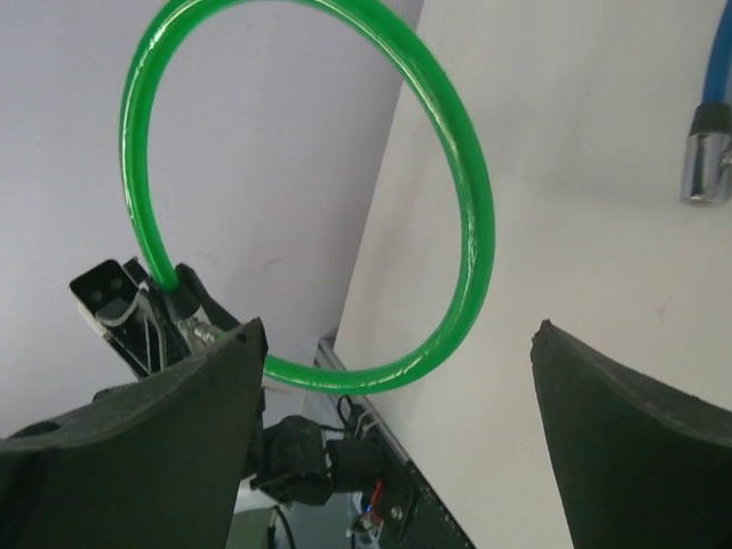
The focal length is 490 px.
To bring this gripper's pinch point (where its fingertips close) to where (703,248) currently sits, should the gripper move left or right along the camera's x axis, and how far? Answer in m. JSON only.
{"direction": "right", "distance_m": 0.197}

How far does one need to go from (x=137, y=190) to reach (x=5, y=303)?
1.981 ft

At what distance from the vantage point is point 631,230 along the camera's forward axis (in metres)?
0.335

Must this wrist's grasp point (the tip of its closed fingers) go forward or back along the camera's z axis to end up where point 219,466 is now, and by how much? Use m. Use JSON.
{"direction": "back", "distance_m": 0.037}

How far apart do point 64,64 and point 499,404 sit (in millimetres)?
674

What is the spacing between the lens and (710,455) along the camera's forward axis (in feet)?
0.198

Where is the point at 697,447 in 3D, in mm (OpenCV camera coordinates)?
(45, 24, 63)

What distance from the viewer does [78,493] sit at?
0.065 metres

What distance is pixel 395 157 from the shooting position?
72.7cm

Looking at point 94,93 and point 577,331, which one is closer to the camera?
point 577,331

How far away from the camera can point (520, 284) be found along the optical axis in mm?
435

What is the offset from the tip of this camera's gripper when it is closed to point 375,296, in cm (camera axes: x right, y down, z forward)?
(0.5, 1.5, 56.2)

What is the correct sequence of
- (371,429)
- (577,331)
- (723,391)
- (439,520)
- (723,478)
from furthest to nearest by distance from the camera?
(371,429)
(439,520)
(577,331)
(723,391)
(723,478)

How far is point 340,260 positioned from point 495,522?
1.745 feet

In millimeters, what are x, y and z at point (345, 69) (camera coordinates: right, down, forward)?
(-29, -321, 774)

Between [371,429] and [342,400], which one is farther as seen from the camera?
[342,400]

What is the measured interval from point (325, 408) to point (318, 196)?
1.134ft

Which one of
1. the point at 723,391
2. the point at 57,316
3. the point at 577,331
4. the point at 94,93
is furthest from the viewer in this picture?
the point at 57,316

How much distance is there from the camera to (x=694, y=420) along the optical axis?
0.074 m

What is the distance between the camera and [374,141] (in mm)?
821

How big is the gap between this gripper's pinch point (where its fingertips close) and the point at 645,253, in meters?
0.253

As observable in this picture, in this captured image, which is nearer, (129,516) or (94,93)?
(129,516)

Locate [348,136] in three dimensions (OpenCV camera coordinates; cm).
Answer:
(-2.7, -22.4, 80.6)

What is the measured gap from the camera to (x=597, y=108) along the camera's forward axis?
38.2 centimetres

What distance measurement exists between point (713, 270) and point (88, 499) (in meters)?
0.325

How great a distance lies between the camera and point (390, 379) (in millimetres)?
222

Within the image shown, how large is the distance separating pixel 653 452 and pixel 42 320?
0.835 m
